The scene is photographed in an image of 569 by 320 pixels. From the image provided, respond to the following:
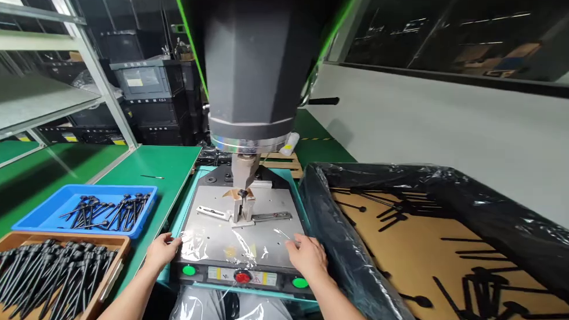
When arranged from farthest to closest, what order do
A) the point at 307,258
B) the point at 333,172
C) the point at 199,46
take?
the point at 333,172 → the point at 307,258 → the point at 199,46

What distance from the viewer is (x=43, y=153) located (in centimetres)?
69.6

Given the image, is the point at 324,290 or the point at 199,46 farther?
the point at 324,290

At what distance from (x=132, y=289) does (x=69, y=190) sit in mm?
581

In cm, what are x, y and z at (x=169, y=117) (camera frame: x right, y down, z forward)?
(-85.3, -46.1, 125.6)

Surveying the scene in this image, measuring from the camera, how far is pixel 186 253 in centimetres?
41.5

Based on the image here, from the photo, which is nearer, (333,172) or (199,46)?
(199,46)

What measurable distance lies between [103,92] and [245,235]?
1009 mm

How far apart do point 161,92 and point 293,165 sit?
1.566 metres

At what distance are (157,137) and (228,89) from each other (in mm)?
1449

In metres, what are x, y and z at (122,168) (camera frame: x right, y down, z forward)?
(-1.022, 0.055, 0.917)

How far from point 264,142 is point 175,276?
52.9cm

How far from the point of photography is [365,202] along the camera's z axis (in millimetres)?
854

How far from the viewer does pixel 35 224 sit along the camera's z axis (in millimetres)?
302

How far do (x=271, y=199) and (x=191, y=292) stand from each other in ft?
1.501

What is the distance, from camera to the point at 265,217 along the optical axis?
593 mm

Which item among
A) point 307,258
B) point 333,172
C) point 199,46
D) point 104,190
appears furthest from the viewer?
point 333,172

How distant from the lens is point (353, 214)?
0.787m

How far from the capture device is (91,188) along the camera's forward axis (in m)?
0.478

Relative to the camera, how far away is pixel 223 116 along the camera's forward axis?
10.44 inches

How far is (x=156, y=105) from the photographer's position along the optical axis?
1165 mm

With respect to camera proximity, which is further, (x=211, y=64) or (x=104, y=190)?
(x=104, y=190)

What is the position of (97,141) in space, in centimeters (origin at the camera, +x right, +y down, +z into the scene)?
(-160.8, -26.0, 118.3)
